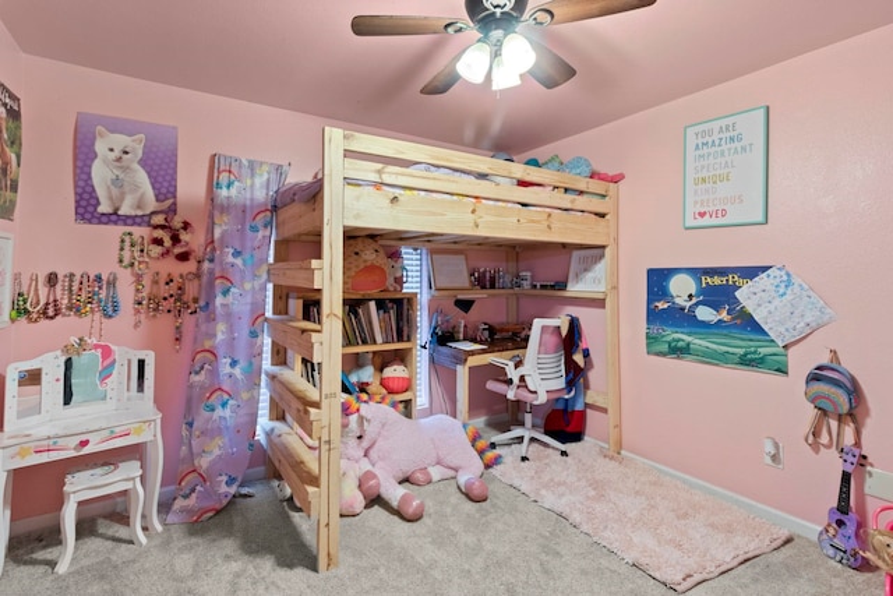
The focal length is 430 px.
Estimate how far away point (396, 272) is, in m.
3.168
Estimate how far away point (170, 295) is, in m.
2.445
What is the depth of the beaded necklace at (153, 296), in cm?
241.2
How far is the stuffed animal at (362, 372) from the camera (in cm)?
295.1
